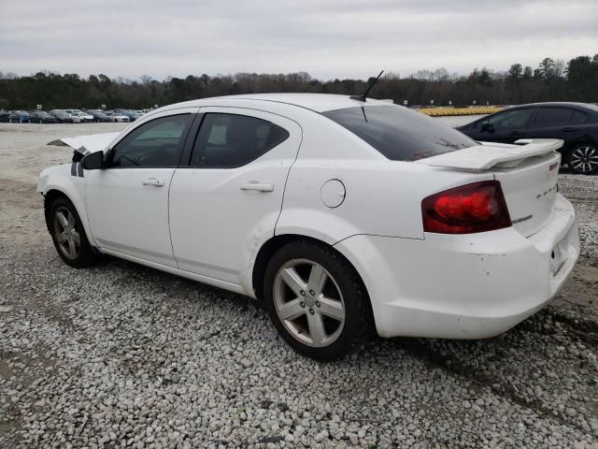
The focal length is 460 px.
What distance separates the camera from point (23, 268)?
4.68 metres

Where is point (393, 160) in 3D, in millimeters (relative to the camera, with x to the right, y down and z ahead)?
(511, -345, 2492)

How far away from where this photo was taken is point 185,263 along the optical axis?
11.1 feet

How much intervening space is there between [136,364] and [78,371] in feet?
1.11

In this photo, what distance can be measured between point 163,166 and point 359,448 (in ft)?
7.76

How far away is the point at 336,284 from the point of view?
2568 millimetres

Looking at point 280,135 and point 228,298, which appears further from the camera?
point 228,298

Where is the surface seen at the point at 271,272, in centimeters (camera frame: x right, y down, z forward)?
(-17, 30, 285)

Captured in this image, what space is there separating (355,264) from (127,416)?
4.74ft

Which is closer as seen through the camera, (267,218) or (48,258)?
(267,218)

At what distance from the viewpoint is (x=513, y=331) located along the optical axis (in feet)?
10.1

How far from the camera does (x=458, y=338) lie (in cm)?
236

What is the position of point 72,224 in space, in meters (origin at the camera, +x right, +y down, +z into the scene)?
(-2.16, 0.00, 4.41)

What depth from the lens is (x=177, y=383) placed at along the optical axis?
8.87 ft

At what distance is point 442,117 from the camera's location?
35.2 meters

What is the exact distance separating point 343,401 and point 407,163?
4.34 feet

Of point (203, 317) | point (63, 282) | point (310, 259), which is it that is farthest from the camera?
point (63, 282)

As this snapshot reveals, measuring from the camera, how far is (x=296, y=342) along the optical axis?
2879 millimetres

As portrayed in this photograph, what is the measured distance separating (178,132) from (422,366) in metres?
2.35

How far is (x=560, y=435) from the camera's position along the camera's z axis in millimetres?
2172

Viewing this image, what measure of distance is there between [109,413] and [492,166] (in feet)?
7.74

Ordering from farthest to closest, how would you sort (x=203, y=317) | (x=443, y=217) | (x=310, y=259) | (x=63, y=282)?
1. (x=63, y=282)
2. (x=203, y=317)
3. (x=310, y=259)
4. (x=443, y=217)
